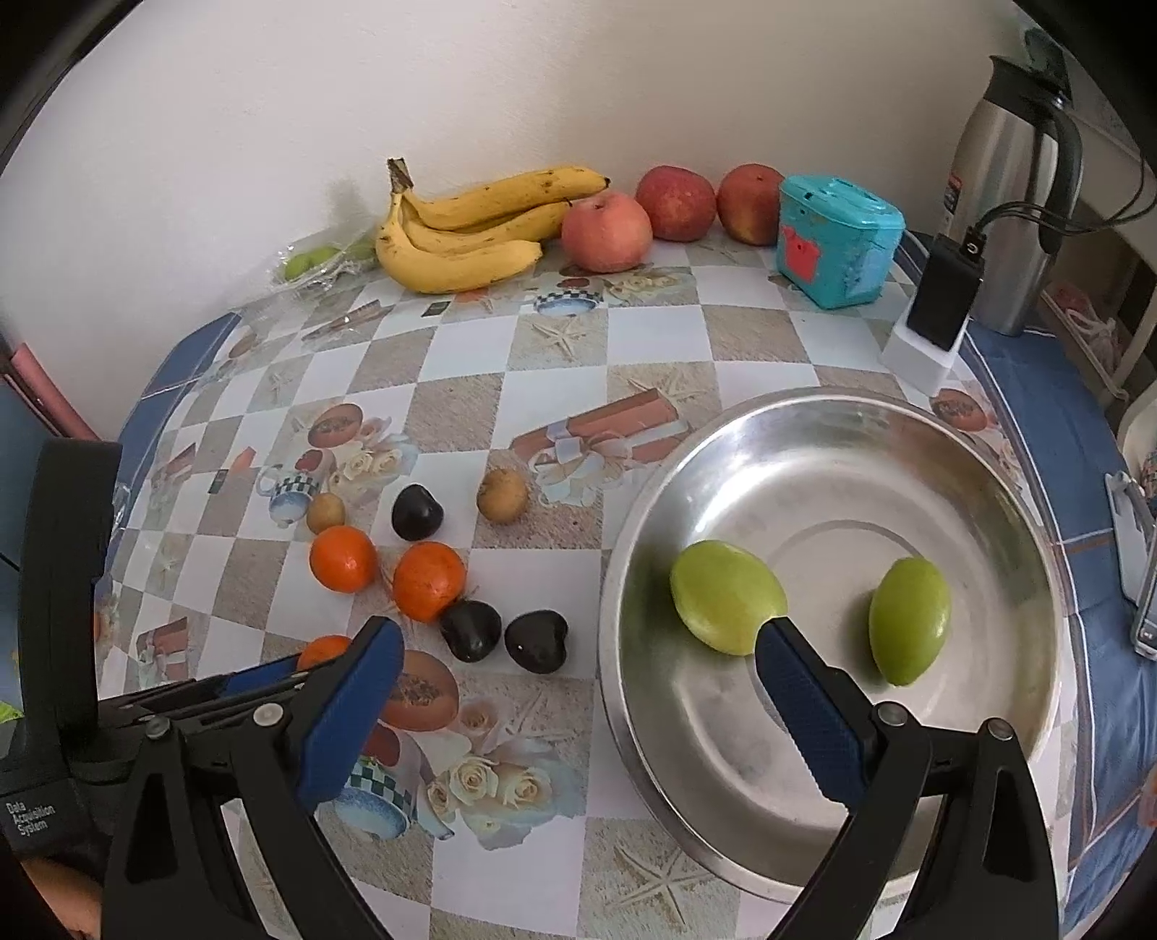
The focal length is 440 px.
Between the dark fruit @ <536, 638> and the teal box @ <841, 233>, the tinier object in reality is the dark fruit.
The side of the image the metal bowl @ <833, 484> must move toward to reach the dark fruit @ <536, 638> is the left.
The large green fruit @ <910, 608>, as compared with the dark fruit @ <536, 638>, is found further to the right in the image.
